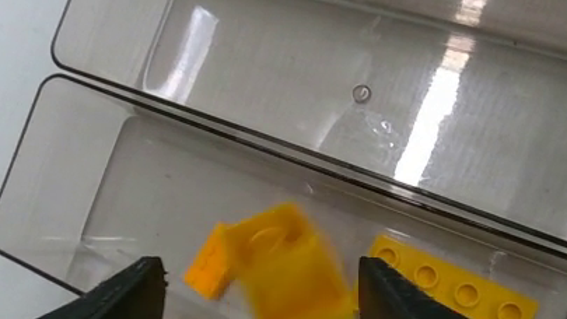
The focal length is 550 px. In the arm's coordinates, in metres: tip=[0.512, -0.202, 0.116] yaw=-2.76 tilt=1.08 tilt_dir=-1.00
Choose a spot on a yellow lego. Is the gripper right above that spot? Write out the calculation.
Yellow lego: pixel (284, 267)
Going straight down, the gripper lands at: (301, 274)
Error right in the image ≈ -0.006 m
Error up in the image ≈ 0.002 m
Image right, in the arm's axes = (cos(yaw), sin(yaw)) = (cos(-2.76), sin(-2.76)) = (-0.928, -0.372)
Image up, in the arm's axes = (-sin(yaw), cos(yaw)) = (0.372, -0.928)
Move = error right × image right + error up × image up = -0.006 × (-0.928, -0.372) + 0.002 × (0.372, -0.928) = (0.006, 0.000) m
New position = tip + move = (0.512, -0.202) + (0.006, 0.000) = (0.518, -0.202) m
Distance to move = √(0.006² + 0.000²) = 0.006 m
Lined up (within 0.02 m)? 0.006 < 0.02, so yes
